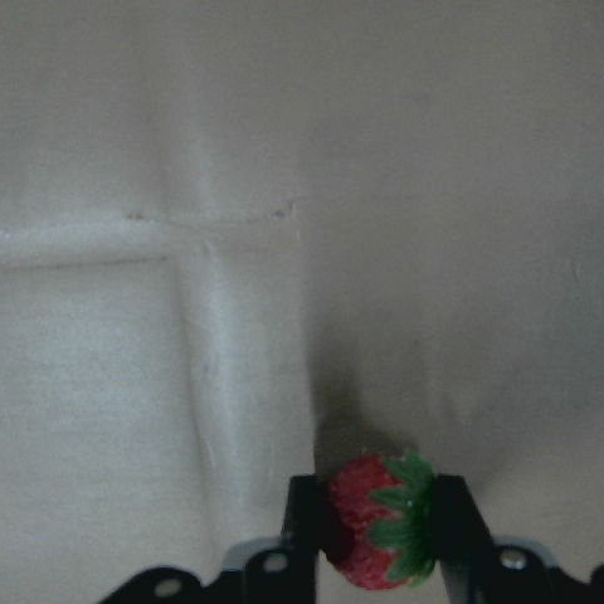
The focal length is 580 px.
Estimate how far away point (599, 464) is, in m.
0.16
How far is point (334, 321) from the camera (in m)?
0.15
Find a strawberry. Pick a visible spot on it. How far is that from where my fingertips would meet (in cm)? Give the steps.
Where the fingertips would meet: pixel (377, 514), depth ≈ 16.0 cm
Strawberry: pixel (376, 546), depth ≈ 13.8 cm
Ahead = object depth - fingertip depth = 13.8 - 16.0 = -2.2 cm
Right of the fingertips ≈ -0.2 cm
Down from the fingertips ≈ 0.0 cm
Distance = √(ahead² + right² + down²) = √((-2.2)² + (-0.2)² + 0.0²) = 2.2 cm
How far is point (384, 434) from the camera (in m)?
0.16
